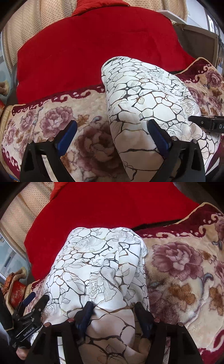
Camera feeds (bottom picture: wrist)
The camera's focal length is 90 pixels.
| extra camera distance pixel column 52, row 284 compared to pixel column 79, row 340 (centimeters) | 7.5 |
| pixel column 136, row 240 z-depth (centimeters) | 15.7 |
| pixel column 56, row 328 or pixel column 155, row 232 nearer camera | pixel column 56, row 328 |
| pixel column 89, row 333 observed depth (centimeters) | 7.9 |
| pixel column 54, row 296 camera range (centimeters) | 13.1 |
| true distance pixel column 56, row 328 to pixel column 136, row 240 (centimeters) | 19.1 |
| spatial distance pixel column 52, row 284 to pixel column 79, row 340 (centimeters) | 12.8 |
